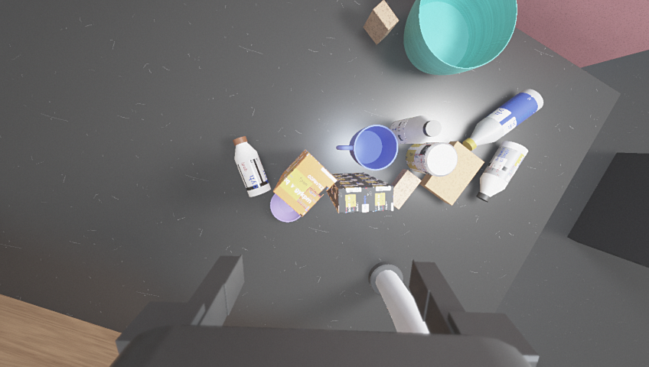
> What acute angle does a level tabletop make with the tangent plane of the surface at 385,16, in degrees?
1
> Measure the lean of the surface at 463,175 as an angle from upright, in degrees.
90
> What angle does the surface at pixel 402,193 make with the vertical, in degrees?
90
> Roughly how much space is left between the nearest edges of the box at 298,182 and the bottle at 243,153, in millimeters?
36
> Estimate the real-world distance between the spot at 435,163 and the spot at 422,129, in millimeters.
102
